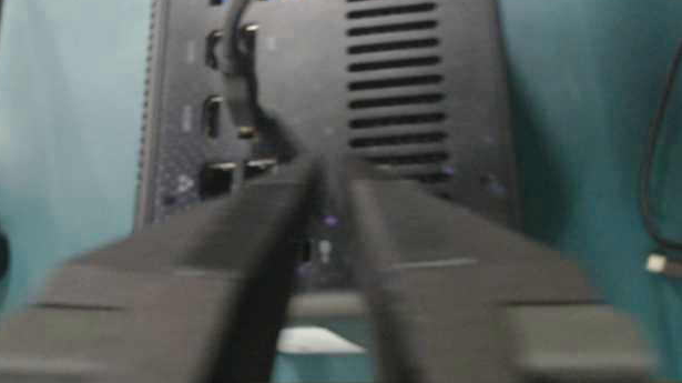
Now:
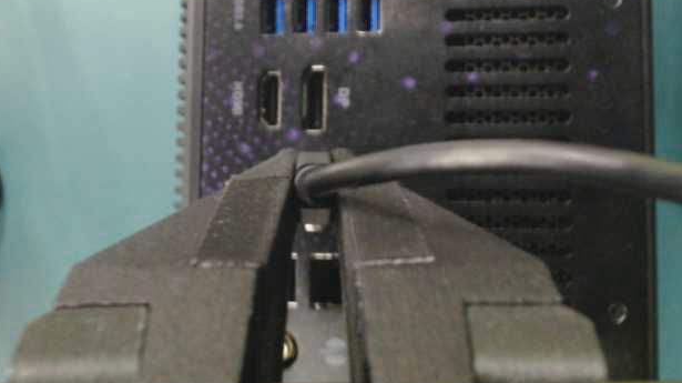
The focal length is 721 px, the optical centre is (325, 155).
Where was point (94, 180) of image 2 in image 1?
[93, 241]
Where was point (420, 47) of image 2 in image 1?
[328, 3]
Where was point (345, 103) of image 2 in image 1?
[272, 47]
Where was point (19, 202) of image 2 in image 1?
[24, 265]
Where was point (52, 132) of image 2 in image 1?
[59, 201]
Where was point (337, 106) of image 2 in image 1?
[266, 49]
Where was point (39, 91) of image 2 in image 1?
[51, 167]
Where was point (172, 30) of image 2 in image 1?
hidden
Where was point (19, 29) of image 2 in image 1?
[38, 117]
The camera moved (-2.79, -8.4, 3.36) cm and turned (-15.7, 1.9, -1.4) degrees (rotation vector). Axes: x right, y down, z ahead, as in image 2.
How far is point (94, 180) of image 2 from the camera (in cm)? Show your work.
Same point in image 1: (93, 241)
Lens distortion: small
Without the rotation = (93, 241) rotated by (15.7, -1.9, 1.4) degrees = (65, 36)
Parallax in y = 36 - 180 = -144 px
Pixels from centre = 36 - 155 = -119 px
Depth = (focal length · move down - pixels from centre · move ahead) / parallax = (721 · (-8.4) - (-119) · 3.36) / (-144) = (-6056.4 - (-399.84)) / (-144) = -5656.56 / (-144) = 39.3 cm
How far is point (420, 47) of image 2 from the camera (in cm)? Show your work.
Same point in image 1: (328, 3)
Lens distortion: small
Without the rotation = (328, 3) rotated by (15.7, -1.9, 1.4) degrees = (310, -222)
Parallax in y = -222 - 47 = -269 px
Pixels from centre = -222 - 155 = -377 px
Depth = (focal length · move down - pixels from centre · move ahead) / parallax = (721 · (-8.4) - (-377) · 3.36) / (-269) = (-6056.4 - (-1266.72)) / (-269) = -4789.68 / (-269) = 17.8 cm
